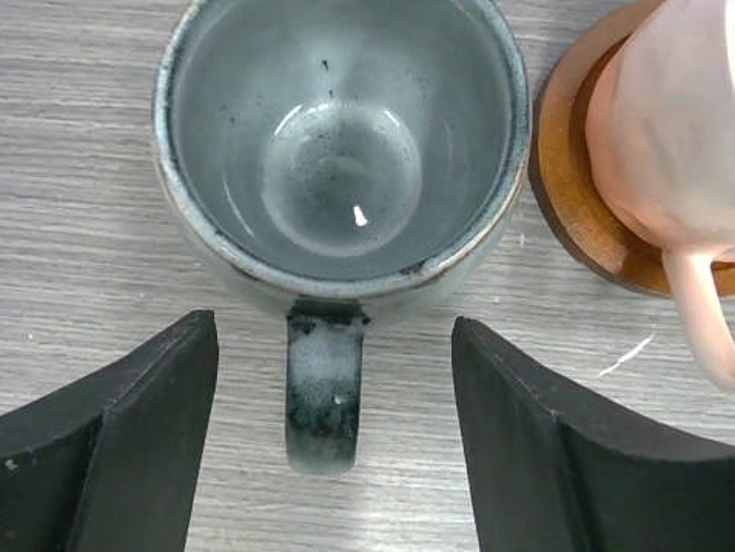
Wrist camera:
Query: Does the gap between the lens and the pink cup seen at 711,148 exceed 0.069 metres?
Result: Yes
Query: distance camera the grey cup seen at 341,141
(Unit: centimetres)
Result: 20.0
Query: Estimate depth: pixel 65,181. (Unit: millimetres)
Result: 213
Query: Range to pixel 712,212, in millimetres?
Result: 154
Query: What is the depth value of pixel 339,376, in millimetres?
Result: 133
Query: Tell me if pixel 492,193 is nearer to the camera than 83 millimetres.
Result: No
